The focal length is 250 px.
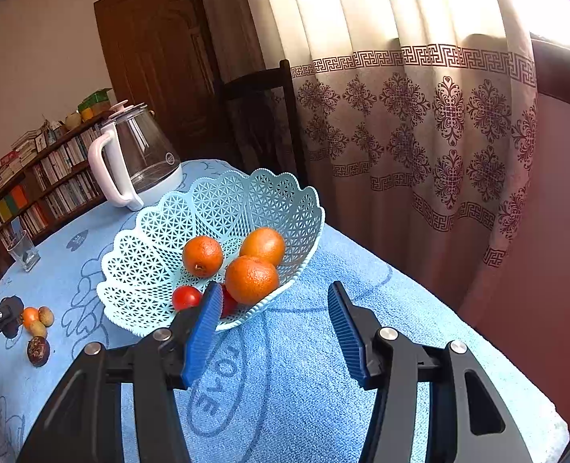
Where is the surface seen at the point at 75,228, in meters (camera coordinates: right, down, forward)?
(-0.481, -0.002, 0.417)

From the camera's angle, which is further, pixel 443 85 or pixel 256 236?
pixel 443 85

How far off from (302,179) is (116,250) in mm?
982

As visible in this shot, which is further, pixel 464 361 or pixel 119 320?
pixel 119 320

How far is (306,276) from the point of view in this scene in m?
0.211

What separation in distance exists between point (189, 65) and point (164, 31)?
1.230 ft

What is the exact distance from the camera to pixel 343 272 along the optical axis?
200 millimetres

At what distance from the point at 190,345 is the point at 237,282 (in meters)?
0.098

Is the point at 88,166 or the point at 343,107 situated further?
the point at 88,166

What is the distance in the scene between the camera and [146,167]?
0.394 meters

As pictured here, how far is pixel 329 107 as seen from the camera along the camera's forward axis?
0.771m

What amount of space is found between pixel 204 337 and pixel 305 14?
93.2 centimetres

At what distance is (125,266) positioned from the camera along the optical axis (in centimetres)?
21.4

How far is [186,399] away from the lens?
0.133 m

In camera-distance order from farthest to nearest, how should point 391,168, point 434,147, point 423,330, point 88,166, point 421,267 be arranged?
point 88,166 > point 391,168 > point 421,267 > point 434,147 > point 423,330

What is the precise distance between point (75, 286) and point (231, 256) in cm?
25.2

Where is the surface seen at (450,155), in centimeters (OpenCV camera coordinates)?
(36.7, -16.4, 43.5)

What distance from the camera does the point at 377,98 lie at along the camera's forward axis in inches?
23.87

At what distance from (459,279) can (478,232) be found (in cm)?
17.4

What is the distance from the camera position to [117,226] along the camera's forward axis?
0.368 meters

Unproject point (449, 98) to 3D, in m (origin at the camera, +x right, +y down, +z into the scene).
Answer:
(0.338, -0.265, 0.363)

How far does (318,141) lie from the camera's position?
1054 mm

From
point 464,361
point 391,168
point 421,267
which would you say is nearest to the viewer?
point 464,361
